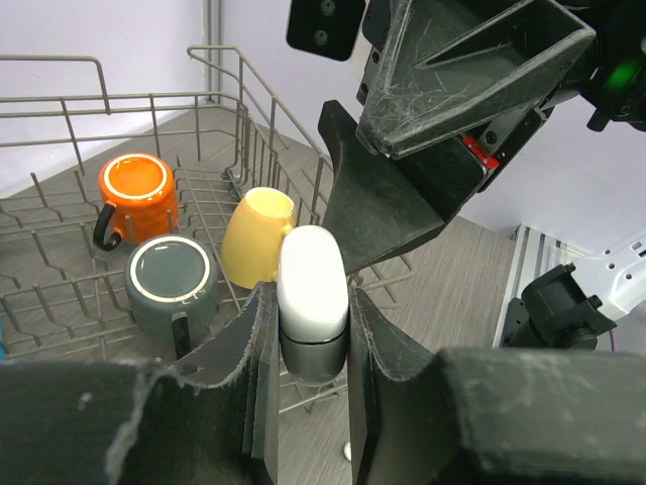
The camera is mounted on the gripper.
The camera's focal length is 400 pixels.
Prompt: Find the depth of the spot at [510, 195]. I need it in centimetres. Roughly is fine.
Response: The camera is 74 centimetres from the spot at [510, 195].

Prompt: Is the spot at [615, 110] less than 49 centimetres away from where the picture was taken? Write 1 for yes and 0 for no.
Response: 1

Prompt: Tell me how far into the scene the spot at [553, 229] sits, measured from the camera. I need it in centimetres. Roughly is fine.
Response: That's 74 centimetres.

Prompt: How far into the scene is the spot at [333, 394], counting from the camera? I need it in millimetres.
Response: It's about 448 millimetres away.

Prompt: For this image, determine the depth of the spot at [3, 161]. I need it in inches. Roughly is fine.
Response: The camera is 23 inches from the spot at [3, 161].

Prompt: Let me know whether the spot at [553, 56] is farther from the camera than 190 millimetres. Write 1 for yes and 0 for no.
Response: 0

